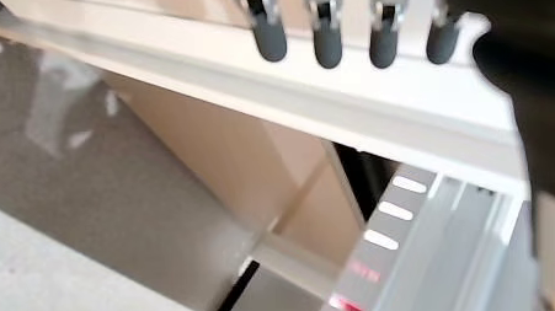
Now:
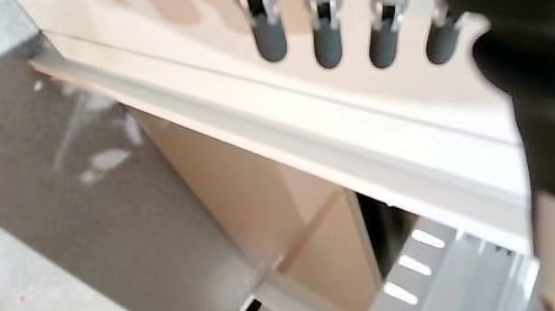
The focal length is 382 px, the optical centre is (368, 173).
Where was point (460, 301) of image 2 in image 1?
[440, 243]
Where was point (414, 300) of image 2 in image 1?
[394, 245]
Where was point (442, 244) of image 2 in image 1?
[423, 188]
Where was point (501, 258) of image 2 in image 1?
[482, 199]
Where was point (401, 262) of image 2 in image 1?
[382, 209]
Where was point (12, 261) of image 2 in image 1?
out of view
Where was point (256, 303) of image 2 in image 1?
[254, 263]
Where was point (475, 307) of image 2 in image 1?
[454, 248]
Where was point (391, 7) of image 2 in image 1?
on the gripper
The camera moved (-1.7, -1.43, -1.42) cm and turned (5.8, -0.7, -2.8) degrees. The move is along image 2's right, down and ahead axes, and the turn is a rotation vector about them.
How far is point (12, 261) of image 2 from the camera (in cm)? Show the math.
In image 1: out of view, so can't triangulate
Depth by eye ≈ 63.9 cm
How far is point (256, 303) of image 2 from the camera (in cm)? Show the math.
In image 1: (254, 263)
Lens distortion: small
Without the rotation = (254, 263) rotated by (-5.8, 0.7, 2.8) degrees = (251, 299)
Disparity in x = 251 - 256 = -5 px, too small to triangulate
Depth by eye ≈ 117.2 cm
